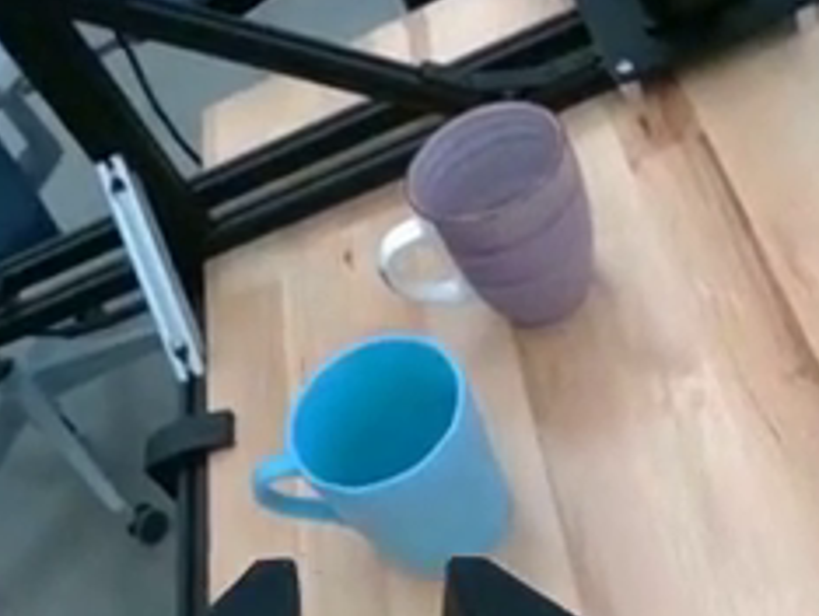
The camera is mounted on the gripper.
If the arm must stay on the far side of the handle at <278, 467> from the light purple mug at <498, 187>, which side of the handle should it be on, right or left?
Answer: Left.
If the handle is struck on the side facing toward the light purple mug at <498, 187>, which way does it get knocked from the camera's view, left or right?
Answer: Left.
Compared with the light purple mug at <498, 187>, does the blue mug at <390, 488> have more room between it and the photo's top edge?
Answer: Yes.
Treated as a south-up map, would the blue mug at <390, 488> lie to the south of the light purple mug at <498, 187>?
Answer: No.
